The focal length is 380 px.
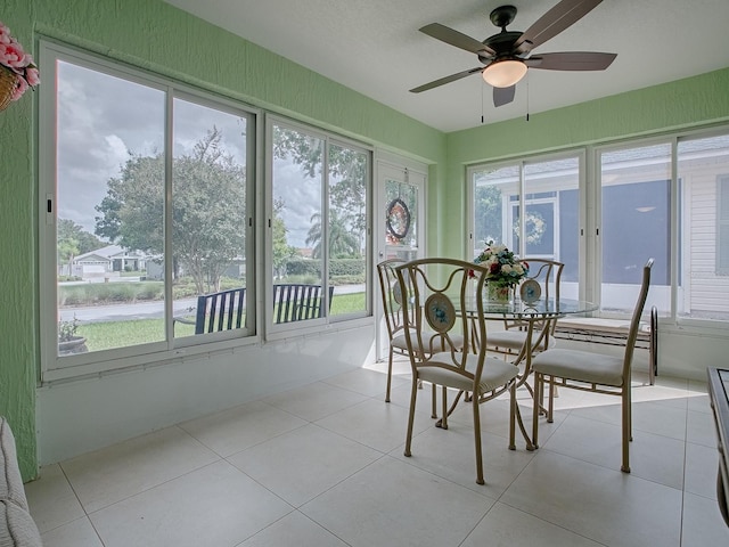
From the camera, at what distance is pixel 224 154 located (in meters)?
2.79

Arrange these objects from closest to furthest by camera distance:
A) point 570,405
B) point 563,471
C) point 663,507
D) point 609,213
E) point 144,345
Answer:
point 663,507
point 563,471
point 144,345
point 570,405
point 609,213

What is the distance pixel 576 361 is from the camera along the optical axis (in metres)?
2.12

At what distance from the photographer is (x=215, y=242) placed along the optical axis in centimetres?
274

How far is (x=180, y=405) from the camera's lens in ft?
8.28

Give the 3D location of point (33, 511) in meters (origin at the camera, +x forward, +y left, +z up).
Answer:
(1.62, 1.40, -1.00)

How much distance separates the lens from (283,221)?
124 inches

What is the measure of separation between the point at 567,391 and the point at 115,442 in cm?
322

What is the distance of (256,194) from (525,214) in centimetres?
303

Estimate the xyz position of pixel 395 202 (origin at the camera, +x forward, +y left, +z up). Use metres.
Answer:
(4.38, -0.36, 0.81)

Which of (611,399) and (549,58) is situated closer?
(549,58)

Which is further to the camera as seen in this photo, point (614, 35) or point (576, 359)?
point (614, 35)

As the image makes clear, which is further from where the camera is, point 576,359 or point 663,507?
point 576,359

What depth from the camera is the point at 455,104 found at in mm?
3867

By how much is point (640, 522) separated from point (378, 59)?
3183 mm

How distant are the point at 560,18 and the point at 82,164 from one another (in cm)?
263

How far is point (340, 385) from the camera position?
3270 millimetres

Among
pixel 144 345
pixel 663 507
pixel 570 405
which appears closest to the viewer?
pixel 663 507

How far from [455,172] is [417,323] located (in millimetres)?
3228

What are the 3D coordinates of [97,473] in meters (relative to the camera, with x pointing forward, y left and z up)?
(1.92, 1.33, -1.00)

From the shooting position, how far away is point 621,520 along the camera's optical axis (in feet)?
5.11

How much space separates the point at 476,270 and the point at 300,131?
216 cm

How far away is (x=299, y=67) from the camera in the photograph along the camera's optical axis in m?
3.05
